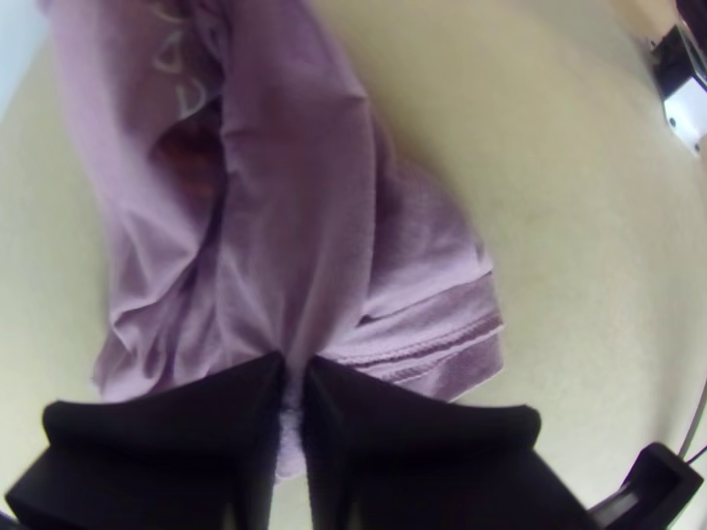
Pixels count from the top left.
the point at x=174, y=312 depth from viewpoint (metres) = 0.145
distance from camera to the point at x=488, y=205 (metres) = 0.165
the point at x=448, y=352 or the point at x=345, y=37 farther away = point at x=345, y=37
